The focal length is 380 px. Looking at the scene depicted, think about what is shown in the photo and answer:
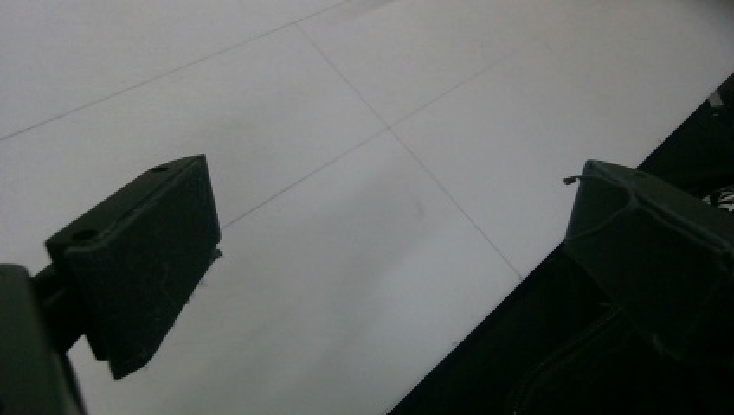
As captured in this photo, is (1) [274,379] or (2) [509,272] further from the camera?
(2) [509,272]

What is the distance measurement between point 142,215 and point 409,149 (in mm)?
159

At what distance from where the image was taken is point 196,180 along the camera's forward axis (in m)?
0.082

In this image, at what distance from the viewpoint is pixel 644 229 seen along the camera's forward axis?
0.069 metres

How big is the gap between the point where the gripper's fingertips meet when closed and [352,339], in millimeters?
84

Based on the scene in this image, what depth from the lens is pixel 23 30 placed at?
195mm

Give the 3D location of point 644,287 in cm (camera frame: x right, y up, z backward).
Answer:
(5.2, -1.5, -7.0)

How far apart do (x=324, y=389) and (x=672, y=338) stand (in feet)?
0.407

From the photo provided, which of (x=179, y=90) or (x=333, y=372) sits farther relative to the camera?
(x=179, y=90)

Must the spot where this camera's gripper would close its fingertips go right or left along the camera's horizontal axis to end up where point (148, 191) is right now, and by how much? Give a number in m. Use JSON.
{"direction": "left", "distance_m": 0.046}

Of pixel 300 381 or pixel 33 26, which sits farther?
pixel 33 26

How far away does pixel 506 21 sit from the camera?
0.266 meters

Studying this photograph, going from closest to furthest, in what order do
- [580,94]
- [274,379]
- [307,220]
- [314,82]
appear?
1. [274,379]
2. [307,220]
3. [314,82]
4. [580,94]

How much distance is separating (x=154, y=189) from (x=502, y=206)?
0.573 ft

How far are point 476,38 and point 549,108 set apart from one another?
68 millimetres

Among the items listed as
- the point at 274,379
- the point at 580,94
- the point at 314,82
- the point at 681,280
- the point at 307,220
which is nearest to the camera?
the point at 681,280

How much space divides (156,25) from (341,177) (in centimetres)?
14.0

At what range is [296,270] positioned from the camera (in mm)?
170

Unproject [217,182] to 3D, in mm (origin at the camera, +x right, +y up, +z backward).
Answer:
(-72, 12, -180)

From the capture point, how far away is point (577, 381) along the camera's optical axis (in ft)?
0.584

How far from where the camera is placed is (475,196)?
0.203 meters

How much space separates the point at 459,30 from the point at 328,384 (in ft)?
0.760

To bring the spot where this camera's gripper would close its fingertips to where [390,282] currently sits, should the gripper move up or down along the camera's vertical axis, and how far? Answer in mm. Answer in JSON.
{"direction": "down", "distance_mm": 40}

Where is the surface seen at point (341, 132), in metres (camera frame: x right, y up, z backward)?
(-0.014, 0.041, -0.205)

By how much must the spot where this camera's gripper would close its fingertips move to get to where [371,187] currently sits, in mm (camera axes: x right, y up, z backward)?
(-3, 6, -87)

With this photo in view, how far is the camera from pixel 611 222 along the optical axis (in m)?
0.076

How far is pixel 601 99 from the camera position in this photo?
0.827 ft
